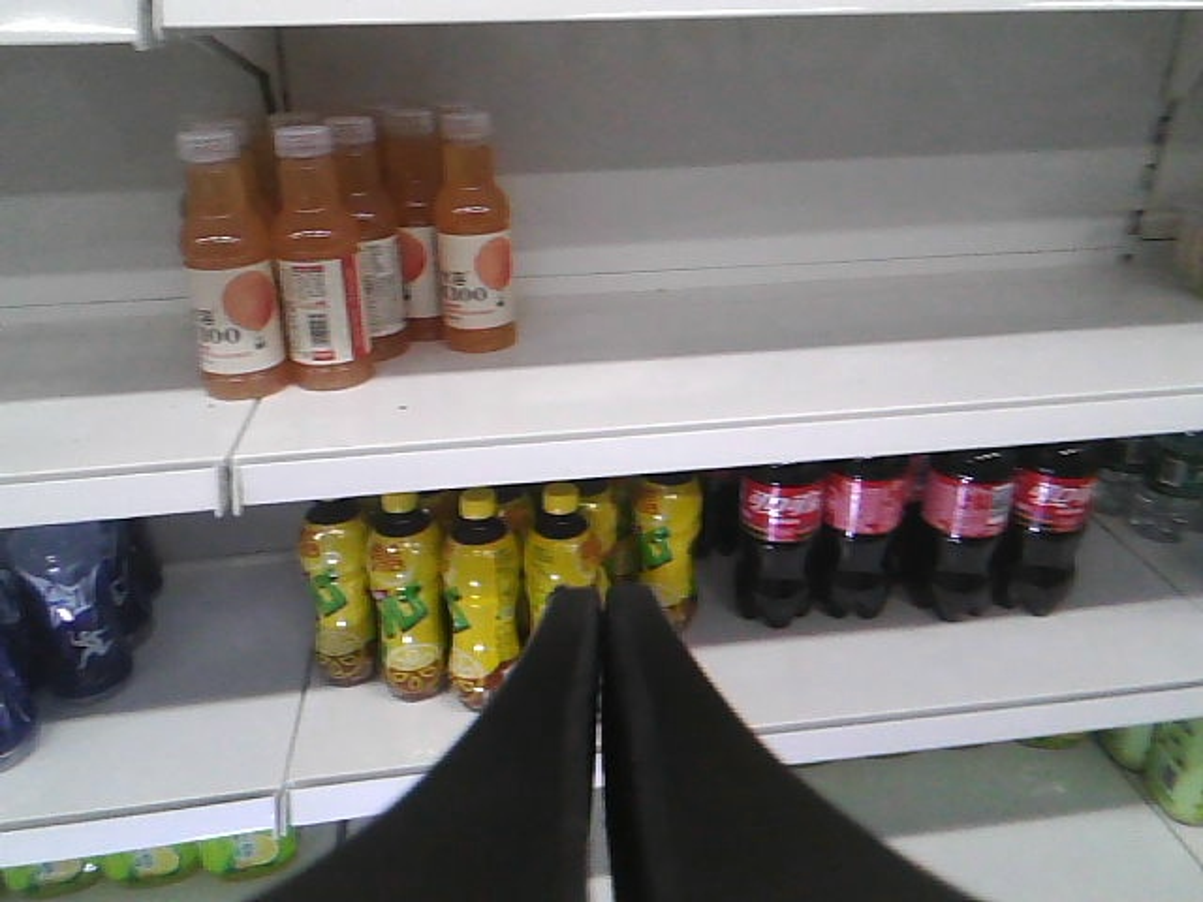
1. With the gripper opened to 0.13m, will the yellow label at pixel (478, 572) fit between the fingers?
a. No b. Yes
b.
